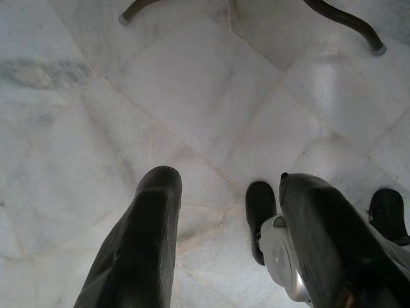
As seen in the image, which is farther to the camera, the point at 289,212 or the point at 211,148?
the point at 211,148

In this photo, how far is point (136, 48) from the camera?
2.267 ft

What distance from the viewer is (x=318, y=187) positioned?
0.080 m

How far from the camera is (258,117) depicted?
0.665 m

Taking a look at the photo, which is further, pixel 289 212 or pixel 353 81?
pixel 353 81

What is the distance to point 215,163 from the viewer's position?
671 millimetres

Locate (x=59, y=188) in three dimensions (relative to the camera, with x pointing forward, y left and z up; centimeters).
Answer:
(70.0, 39.9, -9.2)

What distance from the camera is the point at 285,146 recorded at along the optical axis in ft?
2.160

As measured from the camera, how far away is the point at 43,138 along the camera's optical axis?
2.316 feet

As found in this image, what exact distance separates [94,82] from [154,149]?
24.3cm

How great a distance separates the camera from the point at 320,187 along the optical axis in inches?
3.15

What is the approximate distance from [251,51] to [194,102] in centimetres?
19.6

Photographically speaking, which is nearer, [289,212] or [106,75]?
[289,212]

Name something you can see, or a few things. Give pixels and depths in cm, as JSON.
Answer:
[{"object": "marble floor", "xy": [193, 83], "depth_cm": 67.6}]

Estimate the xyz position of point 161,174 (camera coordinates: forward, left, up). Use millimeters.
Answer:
(92, 16, -7)

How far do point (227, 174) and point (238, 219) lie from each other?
11.4 centimetres

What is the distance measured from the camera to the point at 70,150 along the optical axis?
0.699 metres

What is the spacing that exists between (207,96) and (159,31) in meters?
0.215
